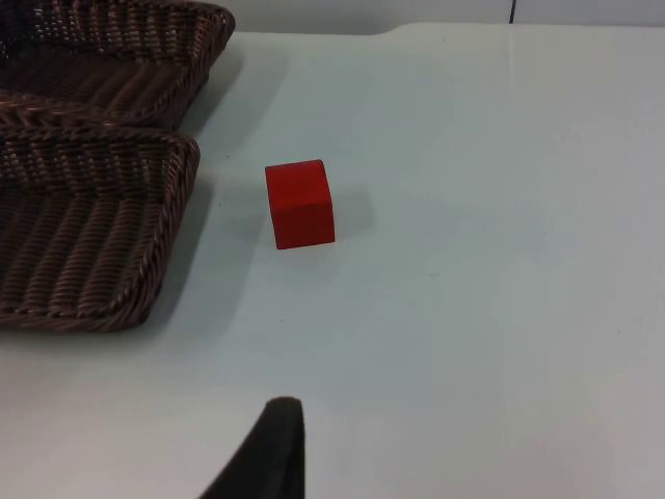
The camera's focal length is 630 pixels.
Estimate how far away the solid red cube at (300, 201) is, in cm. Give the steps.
Physical span: about 6.5 cm
Edges: (295, 163), (306, 245)
Span in the image = sqrt((306 - 295)^2 + (245 - 163)^2) = 83 px
Distance from the camera = focal length * physical span / span in the image = 630 * 6.5 / 83 = 49.3 cm
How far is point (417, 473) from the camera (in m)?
0.390
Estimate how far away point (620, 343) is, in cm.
44.1
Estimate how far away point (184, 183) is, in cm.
48.3
